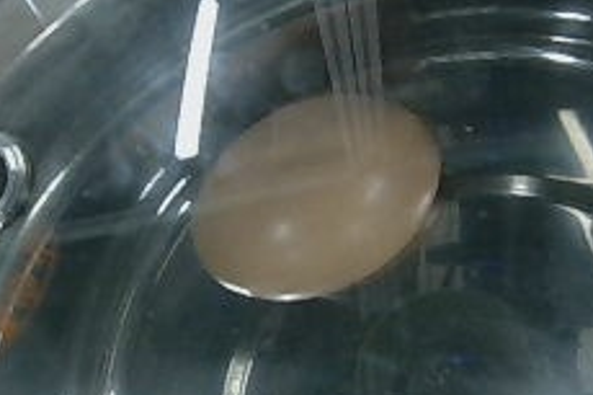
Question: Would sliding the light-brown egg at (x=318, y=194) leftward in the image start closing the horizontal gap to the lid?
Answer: no

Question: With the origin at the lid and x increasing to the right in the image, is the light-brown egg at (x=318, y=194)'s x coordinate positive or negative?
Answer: negative

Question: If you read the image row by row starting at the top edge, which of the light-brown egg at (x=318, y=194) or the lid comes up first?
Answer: the lid

